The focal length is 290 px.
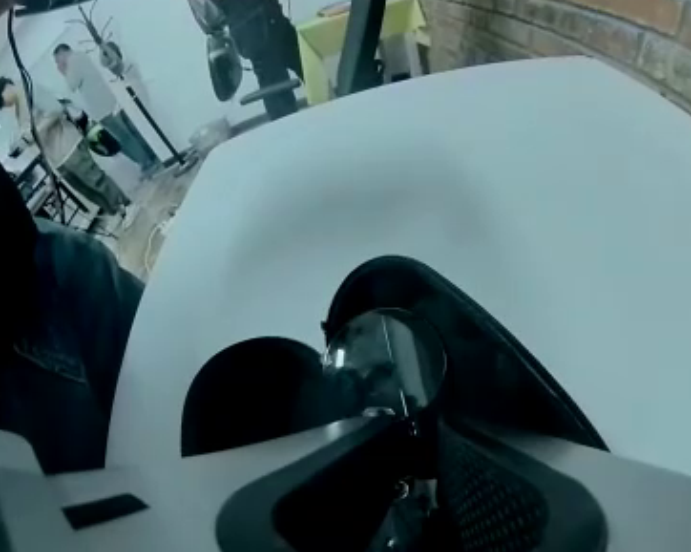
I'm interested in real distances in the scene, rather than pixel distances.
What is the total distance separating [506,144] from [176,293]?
312mm

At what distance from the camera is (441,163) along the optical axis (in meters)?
0.220

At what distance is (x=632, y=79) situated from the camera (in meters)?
0.215

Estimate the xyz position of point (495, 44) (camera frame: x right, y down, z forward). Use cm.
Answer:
(36.3, -62.9, 57.5)

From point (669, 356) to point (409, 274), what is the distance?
14.3cm

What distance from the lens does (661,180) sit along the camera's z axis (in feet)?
0.435

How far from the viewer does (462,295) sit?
112mm

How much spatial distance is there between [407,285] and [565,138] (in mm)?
214

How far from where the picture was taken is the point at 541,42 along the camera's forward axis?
38.9cm

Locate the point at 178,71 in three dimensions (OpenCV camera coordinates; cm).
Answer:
(-151.8, -170.8, 212.3)

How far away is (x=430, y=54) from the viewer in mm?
1264

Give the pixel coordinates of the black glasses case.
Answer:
(514, 360)

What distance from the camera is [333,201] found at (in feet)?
0.774

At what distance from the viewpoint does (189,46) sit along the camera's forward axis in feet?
6.495

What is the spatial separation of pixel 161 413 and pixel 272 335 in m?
0.100

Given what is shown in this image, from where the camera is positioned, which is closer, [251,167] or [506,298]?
[506,298]

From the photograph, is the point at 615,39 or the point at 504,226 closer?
the point at 504,226
